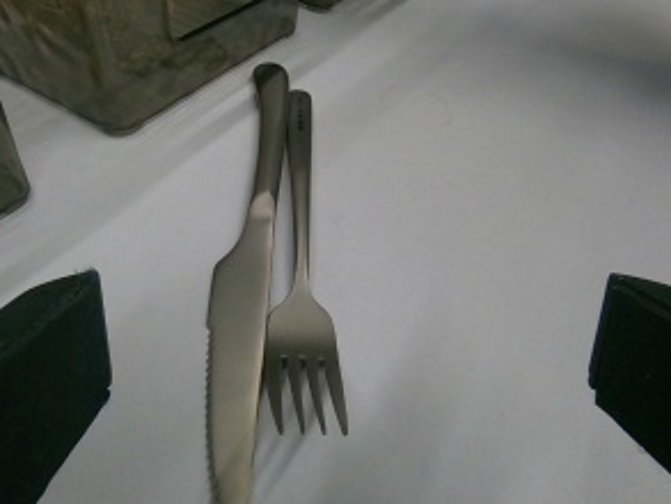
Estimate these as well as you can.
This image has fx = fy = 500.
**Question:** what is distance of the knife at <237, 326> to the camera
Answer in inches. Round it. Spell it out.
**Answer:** six inches

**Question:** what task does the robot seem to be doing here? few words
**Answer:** Picking up or sorting utensils

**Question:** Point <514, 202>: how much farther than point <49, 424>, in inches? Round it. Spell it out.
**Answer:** seven inches

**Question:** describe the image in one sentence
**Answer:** A metal knife and fork lie side by side on a white surface between two dark gripper fingers, with metal containers at the upper left.

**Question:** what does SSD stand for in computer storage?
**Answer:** Solid-state drive

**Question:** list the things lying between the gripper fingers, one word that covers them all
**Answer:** Cutlery

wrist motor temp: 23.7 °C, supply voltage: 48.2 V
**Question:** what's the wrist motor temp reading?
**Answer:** 23.7 °C

